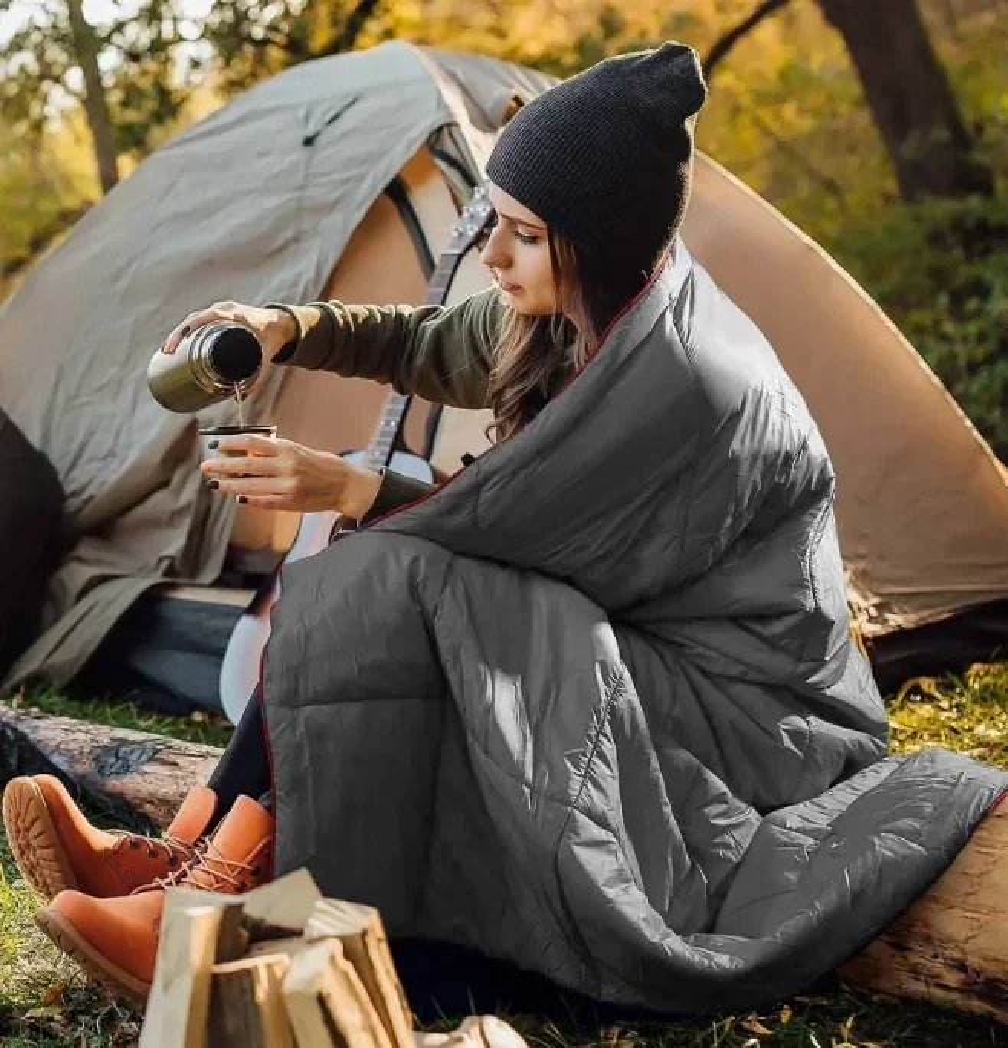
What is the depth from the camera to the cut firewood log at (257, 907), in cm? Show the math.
Opposite edges: (162, 924), (323, 898)
True size parallel to the image plane ≈ 13.4 cm
Apparent size = √((323 - 162)² + (924 - 898)²) = 163 px
Focal length ≈ 1410 px
Depth = focal length · true size / apparent size = 1410 · 13.4 / 163 = 115.9 cm
